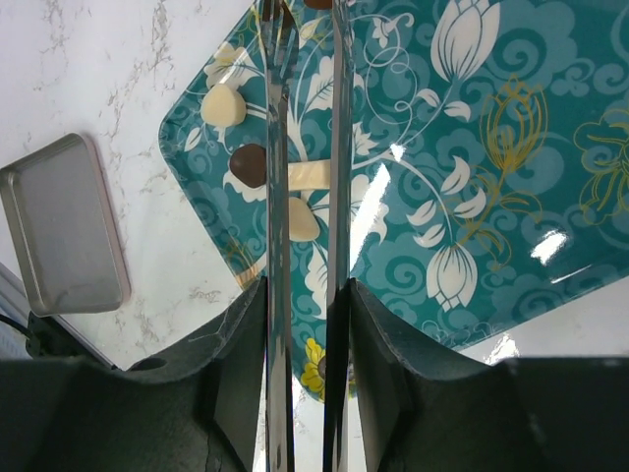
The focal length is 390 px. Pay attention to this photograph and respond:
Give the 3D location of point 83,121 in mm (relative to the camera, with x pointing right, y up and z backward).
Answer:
(-235, 118, -389)

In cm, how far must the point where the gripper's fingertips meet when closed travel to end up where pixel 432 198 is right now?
12.6

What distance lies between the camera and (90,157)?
380 millimetres

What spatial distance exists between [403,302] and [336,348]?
0.139 m

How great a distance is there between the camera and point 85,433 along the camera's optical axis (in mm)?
35

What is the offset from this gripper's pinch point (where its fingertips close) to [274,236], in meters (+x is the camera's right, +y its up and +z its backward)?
(-0.014, 0.021, -0.007)

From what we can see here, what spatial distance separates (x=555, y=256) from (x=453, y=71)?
0.120 m

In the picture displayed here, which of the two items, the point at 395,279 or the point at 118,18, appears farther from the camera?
the point at 118,18

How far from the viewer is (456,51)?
21.9cm

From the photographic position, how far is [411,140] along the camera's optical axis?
0.238 meters

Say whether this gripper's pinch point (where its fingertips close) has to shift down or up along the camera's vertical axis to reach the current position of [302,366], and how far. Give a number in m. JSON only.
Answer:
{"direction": "down", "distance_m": 0.080}

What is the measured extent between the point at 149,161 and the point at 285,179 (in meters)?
0.245

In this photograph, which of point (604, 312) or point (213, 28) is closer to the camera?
point (604, 312)

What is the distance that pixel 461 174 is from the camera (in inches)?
8.99

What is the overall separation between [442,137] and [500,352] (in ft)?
0.453

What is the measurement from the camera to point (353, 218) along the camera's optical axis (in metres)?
0.264

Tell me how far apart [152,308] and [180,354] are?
336 mm

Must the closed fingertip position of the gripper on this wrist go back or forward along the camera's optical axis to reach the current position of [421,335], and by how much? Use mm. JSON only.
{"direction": "back", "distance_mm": 56}

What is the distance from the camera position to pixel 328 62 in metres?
0.254

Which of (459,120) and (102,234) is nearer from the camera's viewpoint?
(459,120)

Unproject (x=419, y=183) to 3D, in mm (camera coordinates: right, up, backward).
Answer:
(67, 33, -240)

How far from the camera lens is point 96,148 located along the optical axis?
1.264ft

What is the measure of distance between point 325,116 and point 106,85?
239 mm

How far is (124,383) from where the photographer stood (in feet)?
0.137

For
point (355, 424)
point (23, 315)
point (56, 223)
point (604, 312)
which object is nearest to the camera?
point (604, 312)

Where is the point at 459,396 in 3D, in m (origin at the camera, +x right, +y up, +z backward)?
(0.017, -0.019, -0.045)

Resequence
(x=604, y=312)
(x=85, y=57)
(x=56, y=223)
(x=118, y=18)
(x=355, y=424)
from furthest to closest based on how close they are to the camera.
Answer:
(x=56, y=223) > (x=85, y=57) > (x=118, y=18) > (x=355, y=424) > (x=604, y=312)
